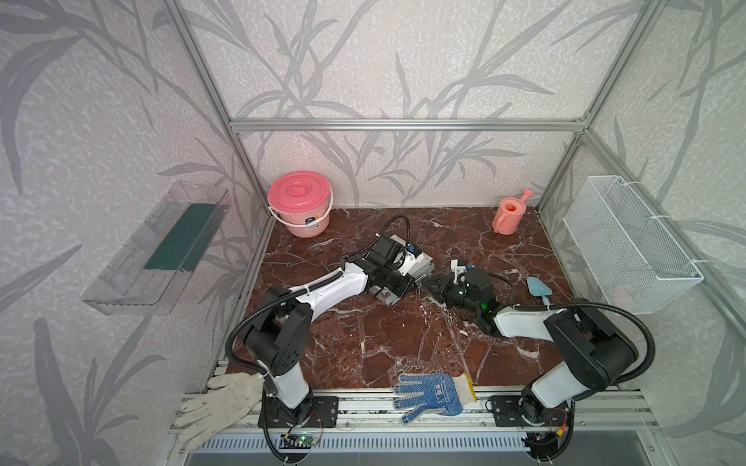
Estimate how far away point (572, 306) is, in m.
0.51
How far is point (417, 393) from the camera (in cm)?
77.5
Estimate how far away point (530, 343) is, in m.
0.88
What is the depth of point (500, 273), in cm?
103.0
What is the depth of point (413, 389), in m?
0.78
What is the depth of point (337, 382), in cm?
80.2
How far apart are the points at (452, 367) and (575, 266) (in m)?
0.62
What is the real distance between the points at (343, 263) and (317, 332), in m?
0.39
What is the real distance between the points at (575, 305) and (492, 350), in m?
0.41
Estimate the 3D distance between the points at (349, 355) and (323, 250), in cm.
41.1
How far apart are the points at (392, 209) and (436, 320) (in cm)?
52.7
